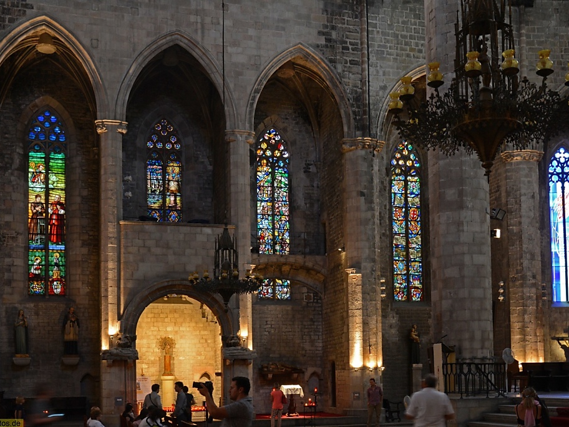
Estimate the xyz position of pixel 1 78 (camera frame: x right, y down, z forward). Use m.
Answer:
(-7.01, -3.33, 23.65)

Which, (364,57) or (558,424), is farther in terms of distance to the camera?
(364,57)

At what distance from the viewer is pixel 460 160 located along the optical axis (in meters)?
16.0

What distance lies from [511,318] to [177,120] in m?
10.1

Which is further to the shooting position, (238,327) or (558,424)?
(238,327)

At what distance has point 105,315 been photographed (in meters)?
21.3

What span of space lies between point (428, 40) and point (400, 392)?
12.2 metres

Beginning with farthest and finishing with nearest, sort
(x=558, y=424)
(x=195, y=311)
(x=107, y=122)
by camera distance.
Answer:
(x=195, y=311)
(x=107, y=122)
(x=558, y=424)

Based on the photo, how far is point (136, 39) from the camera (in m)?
22.2

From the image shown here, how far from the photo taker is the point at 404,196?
27.3 metres

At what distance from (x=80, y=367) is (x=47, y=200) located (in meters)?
4.31

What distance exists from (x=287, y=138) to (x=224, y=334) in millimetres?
6721

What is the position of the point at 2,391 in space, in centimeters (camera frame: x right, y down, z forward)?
(-647, 408, 2188)

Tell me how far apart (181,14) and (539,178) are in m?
11.5

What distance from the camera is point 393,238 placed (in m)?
26.9

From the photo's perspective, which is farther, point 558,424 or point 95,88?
point 95,88

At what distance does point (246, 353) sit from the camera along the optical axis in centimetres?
2191

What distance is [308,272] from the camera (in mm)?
25763

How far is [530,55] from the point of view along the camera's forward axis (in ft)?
78.9

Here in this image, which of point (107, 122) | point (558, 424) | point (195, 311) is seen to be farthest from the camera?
point (195, 311)

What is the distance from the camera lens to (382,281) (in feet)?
83.8

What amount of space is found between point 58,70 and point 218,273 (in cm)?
738

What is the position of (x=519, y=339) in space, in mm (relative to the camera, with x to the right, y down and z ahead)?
(5741, 3088, 23274)
